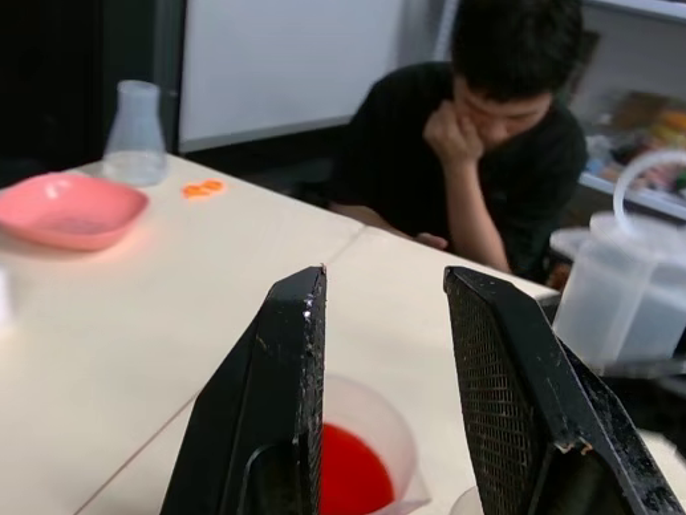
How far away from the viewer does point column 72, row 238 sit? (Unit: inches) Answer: Approximately 20.4 inches.
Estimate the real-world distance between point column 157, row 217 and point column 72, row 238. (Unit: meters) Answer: Approximately 0.138 meters.
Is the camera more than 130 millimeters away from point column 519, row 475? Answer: No.
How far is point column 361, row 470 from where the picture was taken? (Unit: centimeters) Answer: Approximately 28.5 centimeters.
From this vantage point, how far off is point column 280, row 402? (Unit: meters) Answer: Approximately 0.062 meters.
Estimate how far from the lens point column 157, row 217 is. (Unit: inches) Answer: Approximately 25.5 inches.
